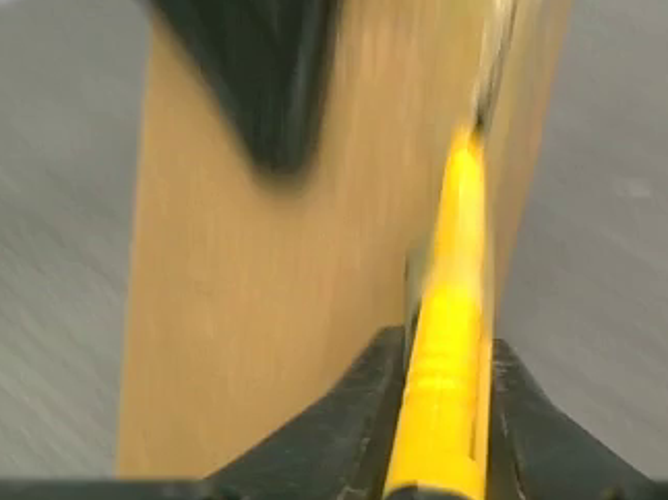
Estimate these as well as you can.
range to pixel (x=34, y=321) ... 39.7 cm.
estimated 3D distance, pixel (x=327, y=346) to pixel (x=92, y=230) ... 26.1 cm.
nearer the camera, pixel (x=77, y=104) or pixel (x=92, y=230) ... Pixel (x=92, y=230).
more remote of pixel (x=327, y=346) and pixel (x=563, y=333) ... Pixel (x=563, y=333).
distance camera to pixel (x=549, y=271) ... 41.4 cm.
depth of pixel (x=118, y=358) ... 38.2 cm.
